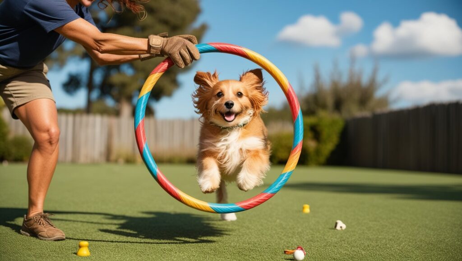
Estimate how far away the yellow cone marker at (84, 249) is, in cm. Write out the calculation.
Edge pixels: (83, 240), (83, 256)
Real size across the view ≈ 10.8 cm
Size in the image = 256 - 240 = 16 px
Focal length ≈ 430 px
Distance = focal length * real size / size in the image = 430 * 10.8 / 16 = 290.2 cm
